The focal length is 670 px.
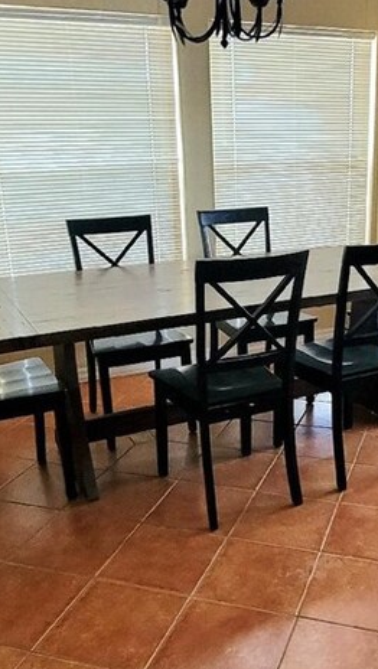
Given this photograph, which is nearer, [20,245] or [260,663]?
[260,663]

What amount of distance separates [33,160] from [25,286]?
1079mm

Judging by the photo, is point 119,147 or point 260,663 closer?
point 260,663

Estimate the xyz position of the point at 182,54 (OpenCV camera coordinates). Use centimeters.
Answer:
(-1, -160, 392)

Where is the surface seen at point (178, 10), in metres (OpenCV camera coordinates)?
(-0.02, -1.25, 2.68)

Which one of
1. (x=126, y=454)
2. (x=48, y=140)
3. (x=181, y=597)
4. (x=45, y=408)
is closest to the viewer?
(x=181, y=597)

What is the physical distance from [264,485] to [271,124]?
2.44 metres

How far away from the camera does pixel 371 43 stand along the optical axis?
437cm

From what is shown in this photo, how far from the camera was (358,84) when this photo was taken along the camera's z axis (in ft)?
14.5

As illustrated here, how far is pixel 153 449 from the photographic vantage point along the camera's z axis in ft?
10.6

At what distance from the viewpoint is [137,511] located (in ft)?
8.84

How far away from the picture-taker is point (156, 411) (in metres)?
2.85

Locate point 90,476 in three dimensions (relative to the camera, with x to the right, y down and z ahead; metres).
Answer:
(-0.38, 0.59, 2.81)

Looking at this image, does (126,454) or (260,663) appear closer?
(260,663)

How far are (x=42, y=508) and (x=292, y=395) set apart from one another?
1092 millimetres

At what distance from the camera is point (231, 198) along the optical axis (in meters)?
4.26

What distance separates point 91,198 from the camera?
13.0 ft

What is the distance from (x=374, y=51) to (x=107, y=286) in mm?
2698

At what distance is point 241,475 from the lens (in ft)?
9.56

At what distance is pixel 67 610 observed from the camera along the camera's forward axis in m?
2.16

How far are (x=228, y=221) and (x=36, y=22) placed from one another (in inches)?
55.3

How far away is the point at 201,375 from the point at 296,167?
239 cm

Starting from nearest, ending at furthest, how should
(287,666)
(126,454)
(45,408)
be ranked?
(287,666)
(45,408)
(126,454)
